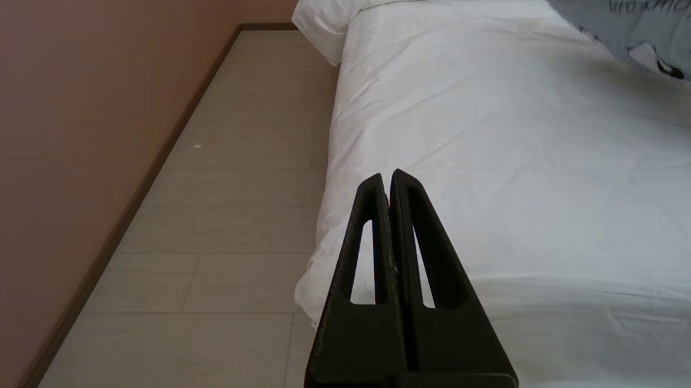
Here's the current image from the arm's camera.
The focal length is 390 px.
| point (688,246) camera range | 41.8 centimeters |
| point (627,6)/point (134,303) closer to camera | point (627,6) |
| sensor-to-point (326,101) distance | 180.3 centimeters |
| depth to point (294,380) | 88.6 centimeters |
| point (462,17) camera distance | 92.9 centimeters |
